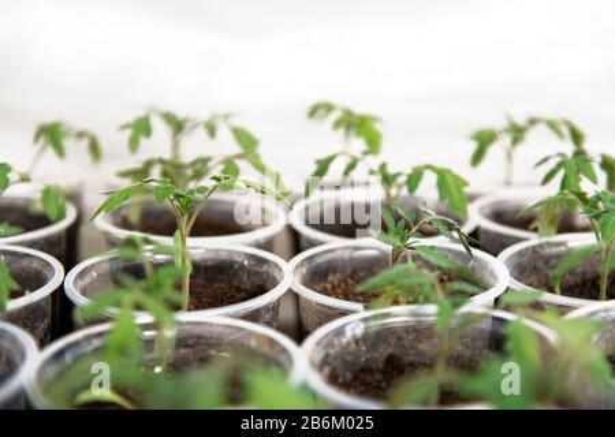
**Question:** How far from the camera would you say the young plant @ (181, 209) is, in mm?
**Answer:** Maybe 416 millimeters.

